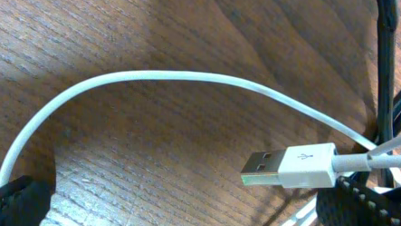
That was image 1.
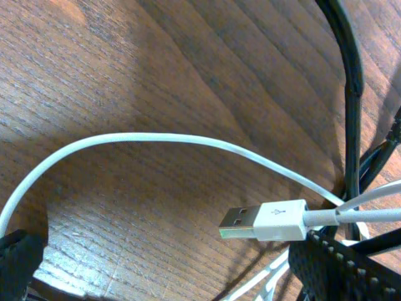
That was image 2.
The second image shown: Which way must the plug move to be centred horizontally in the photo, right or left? left
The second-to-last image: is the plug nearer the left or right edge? right
